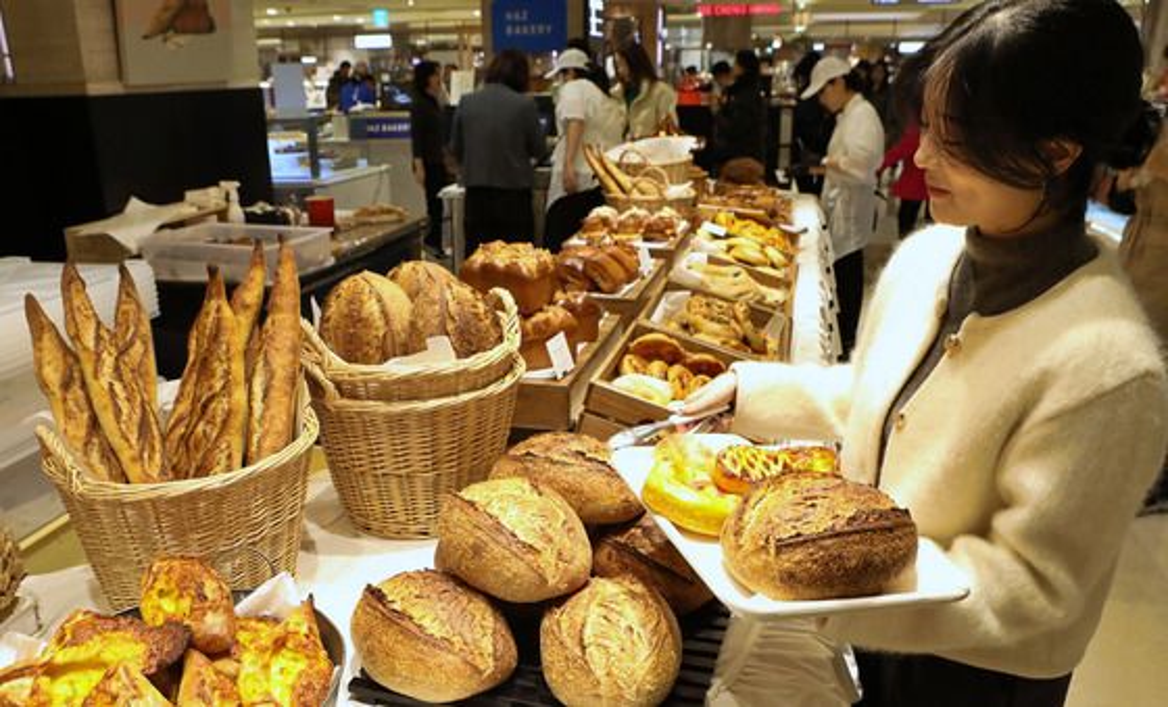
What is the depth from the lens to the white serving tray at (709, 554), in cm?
89.2
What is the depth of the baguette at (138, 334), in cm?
119.0
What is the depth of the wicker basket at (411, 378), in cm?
125.3
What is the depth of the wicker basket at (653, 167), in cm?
436.7
